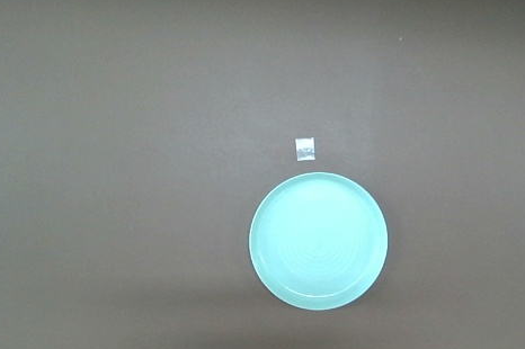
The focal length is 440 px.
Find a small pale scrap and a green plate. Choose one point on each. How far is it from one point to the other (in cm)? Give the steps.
Small pale scrap: at (305, 143), depth ~ 58.6 cm
Green plate: at (318, 232), depth ~ 59.5 cm
Difference in the image plane ~ 12.1 cm
Depth difference = 59.5 - 58.6 = 0.9 cm
Total distance = sqrt(difference in the image plane**2 + depth difference**2) = sqrt(12.1**2 + 0.9**2) = 12.1 cm
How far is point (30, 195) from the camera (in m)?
0.573
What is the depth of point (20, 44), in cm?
55.7
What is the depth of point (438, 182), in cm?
60.0
